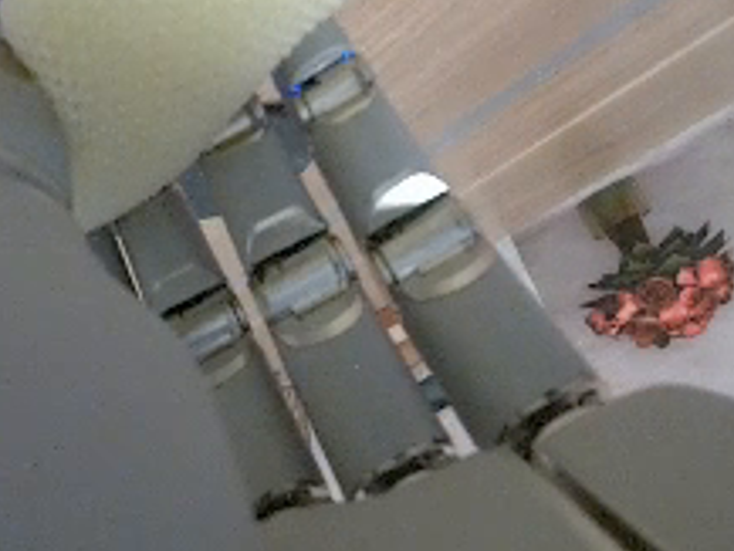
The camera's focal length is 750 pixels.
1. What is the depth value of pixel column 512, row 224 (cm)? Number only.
59.8
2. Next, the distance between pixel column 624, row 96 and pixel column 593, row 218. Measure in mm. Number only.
163
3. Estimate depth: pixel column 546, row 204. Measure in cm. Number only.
59.2
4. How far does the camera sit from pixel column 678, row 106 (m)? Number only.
0.521
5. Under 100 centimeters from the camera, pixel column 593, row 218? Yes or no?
Yes.
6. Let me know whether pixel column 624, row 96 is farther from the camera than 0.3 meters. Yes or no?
Yes.
